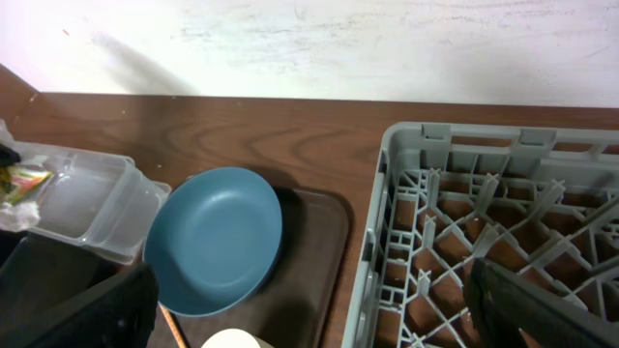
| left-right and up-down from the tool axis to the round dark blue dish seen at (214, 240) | Left by 137 millimetres; down by 209 millimetres |
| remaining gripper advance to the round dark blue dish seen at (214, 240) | 303 millimetres |
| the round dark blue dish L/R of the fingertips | Left |
